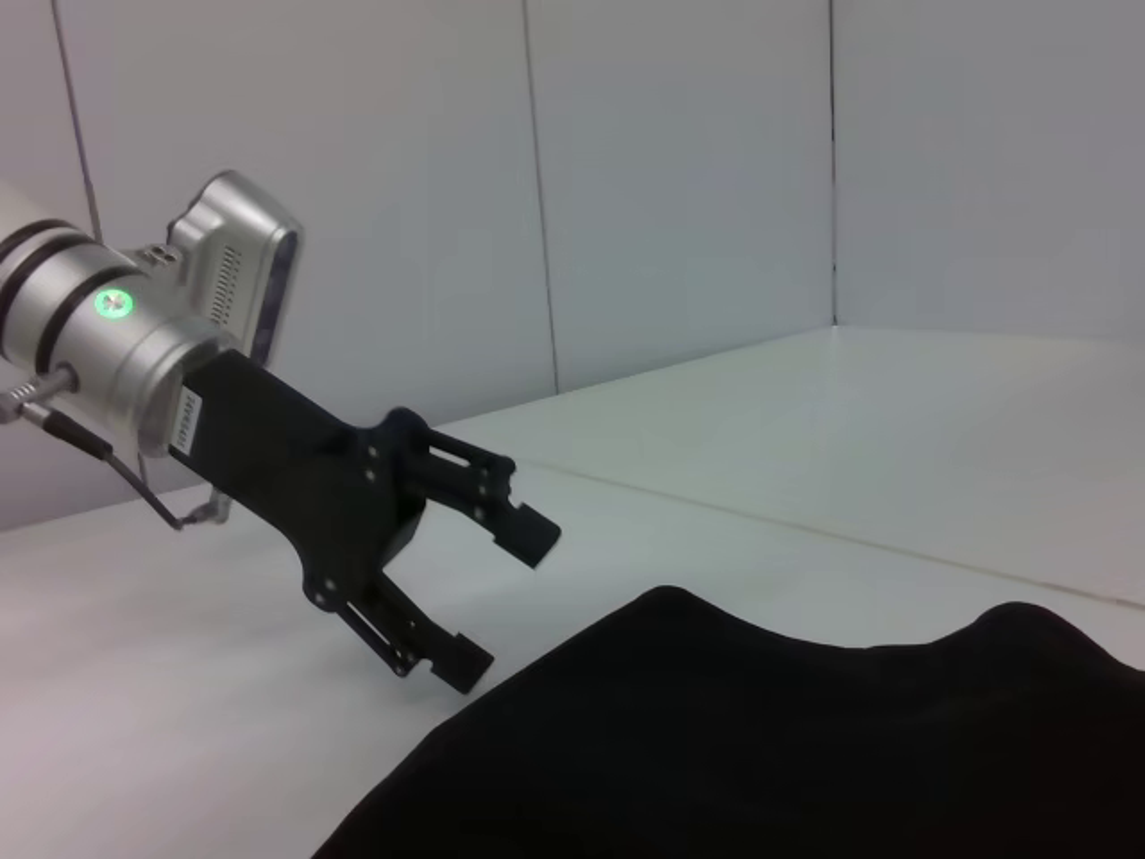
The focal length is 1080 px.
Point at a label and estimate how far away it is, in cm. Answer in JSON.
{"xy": [188, 410], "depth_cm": 43.0}
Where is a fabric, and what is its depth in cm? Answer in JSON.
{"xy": [677, 732], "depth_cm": 40.1}
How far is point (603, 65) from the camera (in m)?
1.036
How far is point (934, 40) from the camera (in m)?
1.106
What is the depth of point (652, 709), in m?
0.419
